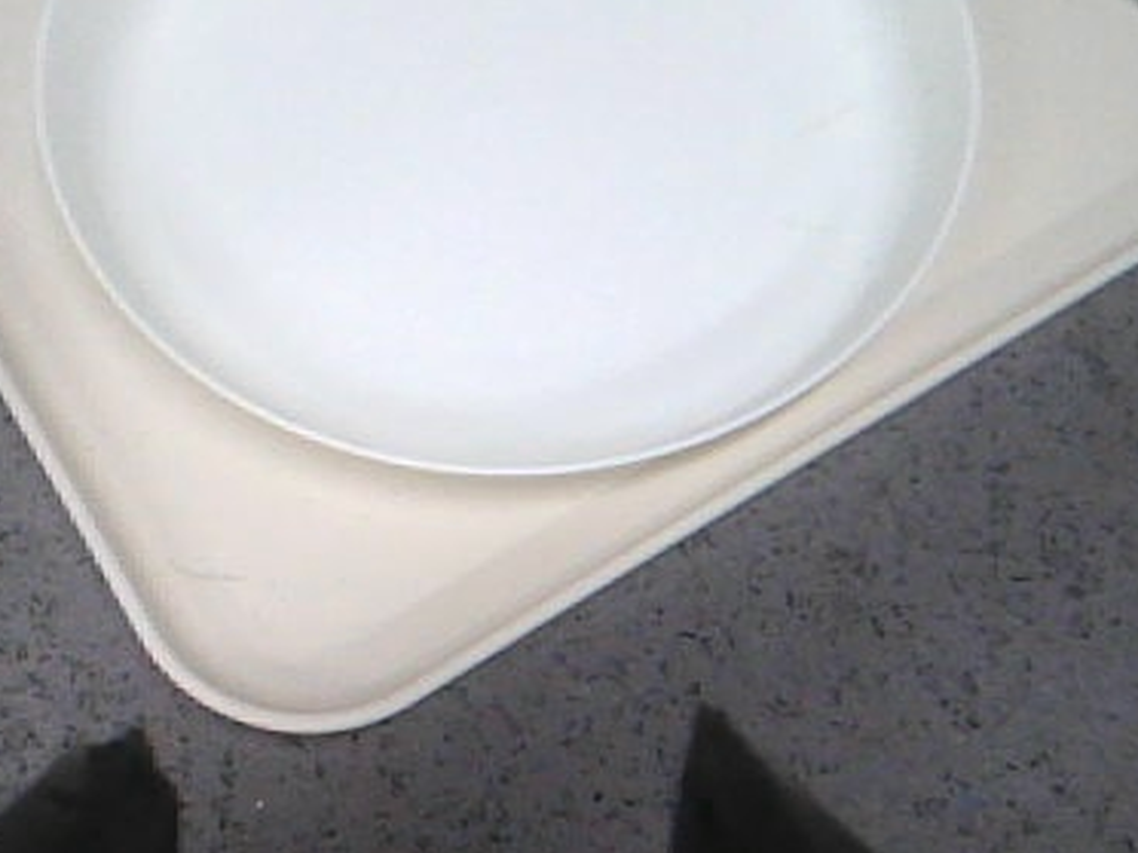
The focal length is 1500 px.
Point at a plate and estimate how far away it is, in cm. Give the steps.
Location: (490, 157)
Opposite edges: (44, 158), (968, 158)
Span in the image = 968 − 44 = 924 px
Real span ≈ 18.0 cm
Depth = focal length × real span ÷ span in the image = 1500 × 18.0 ÷ 924 = 29.2 cm
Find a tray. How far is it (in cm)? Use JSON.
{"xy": [307, 585], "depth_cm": 27.6}
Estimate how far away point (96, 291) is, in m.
0.30
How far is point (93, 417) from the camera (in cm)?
28.9
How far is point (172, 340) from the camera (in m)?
0.28
